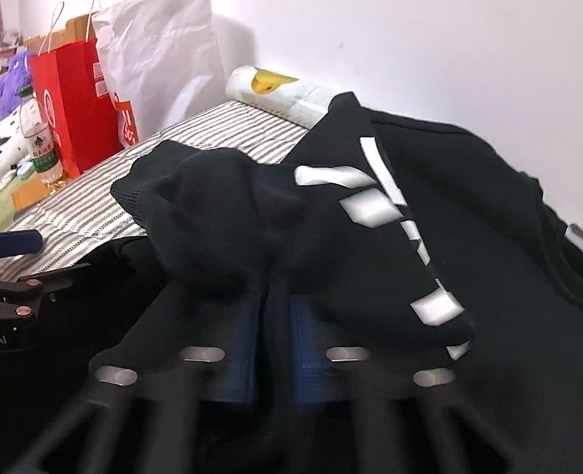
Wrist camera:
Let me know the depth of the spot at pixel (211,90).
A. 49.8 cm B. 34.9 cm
B
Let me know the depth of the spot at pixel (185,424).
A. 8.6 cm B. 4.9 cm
B
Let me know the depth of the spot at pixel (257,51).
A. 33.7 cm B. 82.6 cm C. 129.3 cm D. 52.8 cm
A
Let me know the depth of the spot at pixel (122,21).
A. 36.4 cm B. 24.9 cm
B
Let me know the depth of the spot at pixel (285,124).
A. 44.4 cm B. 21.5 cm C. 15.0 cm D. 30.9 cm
D
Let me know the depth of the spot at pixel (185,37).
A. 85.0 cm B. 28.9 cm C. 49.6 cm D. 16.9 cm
B
